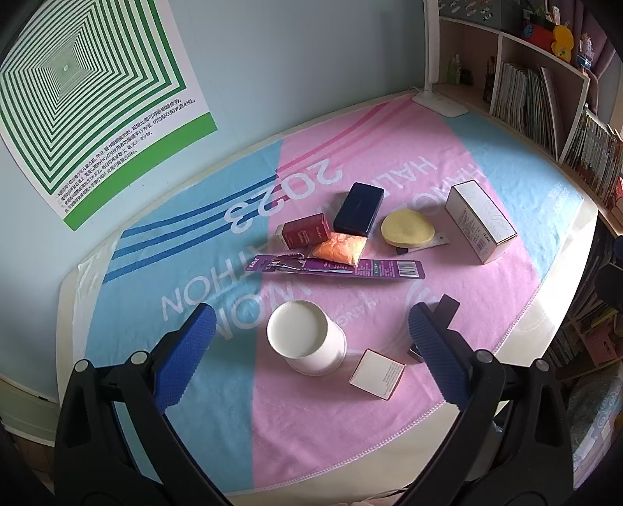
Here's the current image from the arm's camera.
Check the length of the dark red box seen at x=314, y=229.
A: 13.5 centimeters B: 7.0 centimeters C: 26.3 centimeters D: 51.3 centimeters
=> B: 7.0 centimeters
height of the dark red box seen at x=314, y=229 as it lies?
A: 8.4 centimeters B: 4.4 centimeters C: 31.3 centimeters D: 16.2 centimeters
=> B: 4.4 centimeters
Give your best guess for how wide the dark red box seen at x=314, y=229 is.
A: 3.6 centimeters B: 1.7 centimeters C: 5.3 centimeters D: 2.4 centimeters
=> A: 3.6 centimeters
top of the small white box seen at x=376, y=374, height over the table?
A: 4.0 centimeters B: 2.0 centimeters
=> A: 4.0 centimeters
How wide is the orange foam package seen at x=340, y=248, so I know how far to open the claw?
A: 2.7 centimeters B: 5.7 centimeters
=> B: 5.7 centimeters
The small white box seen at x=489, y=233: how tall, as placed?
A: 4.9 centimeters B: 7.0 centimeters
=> A: 4.9 centimeters
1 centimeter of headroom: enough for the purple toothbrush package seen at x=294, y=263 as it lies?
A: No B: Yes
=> A: No
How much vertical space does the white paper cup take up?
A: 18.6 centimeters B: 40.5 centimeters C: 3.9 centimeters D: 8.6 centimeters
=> D: 8.6 centimeters
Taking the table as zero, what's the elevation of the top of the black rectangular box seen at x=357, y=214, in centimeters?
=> 2.0 centimeters.
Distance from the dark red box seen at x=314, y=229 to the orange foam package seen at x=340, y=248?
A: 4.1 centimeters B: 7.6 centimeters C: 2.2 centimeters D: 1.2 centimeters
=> A: 4.1 centimeters
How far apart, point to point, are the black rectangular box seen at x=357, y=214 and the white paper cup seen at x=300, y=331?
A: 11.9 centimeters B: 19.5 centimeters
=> B: 19.5 centimeters
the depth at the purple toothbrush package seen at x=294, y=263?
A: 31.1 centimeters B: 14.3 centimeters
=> A: 31.1 centimeters
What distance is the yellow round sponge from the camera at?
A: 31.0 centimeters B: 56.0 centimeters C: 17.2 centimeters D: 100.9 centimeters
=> A: 31.0 centimeters
